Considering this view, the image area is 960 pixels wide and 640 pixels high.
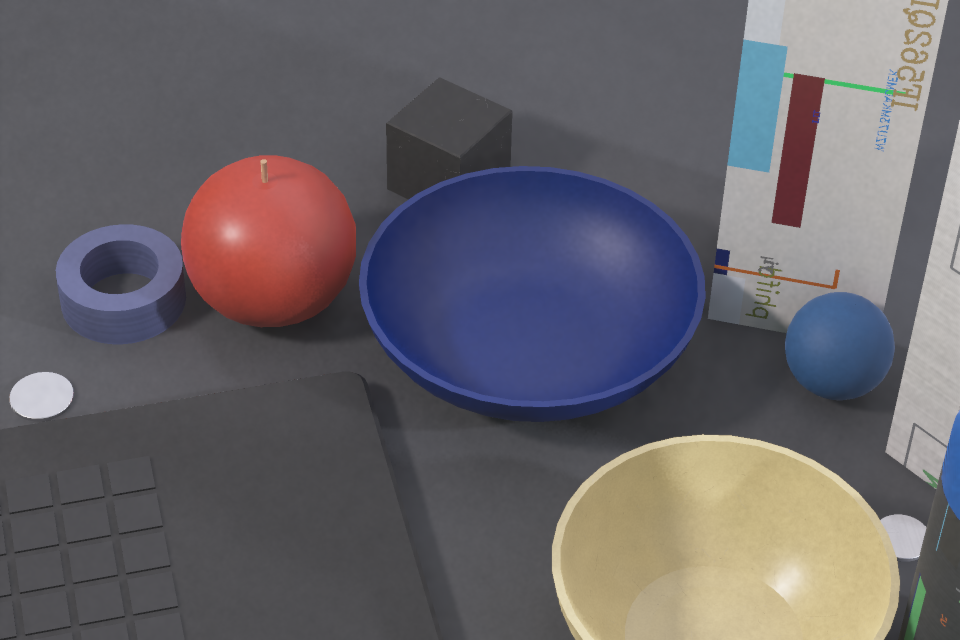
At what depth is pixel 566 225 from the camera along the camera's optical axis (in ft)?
2.997

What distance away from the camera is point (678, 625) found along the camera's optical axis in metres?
0.783

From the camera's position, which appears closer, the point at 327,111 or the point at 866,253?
the point at 866,253

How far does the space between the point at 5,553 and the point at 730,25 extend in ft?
1.464

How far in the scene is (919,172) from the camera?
967 millimetres

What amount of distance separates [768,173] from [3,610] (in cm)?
32.9

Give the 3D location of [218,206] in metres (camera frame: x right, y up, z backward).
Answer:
(-0.103, 0.045, -0.854)

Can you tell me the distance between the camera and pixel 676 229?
0.884m

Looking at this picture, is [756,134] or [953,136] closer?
[756,134]

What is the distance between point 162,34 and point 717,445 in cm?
38.1

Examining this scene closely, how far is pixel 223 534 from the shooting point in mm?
799

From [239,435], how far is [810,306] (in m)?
0.228

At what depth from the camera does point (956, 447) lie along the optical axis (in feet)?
2.230

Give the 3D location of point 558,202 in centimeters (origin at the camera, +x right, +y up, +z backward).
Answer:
(3.3, 4.9, -91.3)

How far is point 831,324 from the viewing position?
2.759 ft

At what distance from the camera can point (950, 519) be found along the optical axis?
0.690 meters

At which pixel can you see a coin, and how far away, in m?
(905, 536), 0.817 m
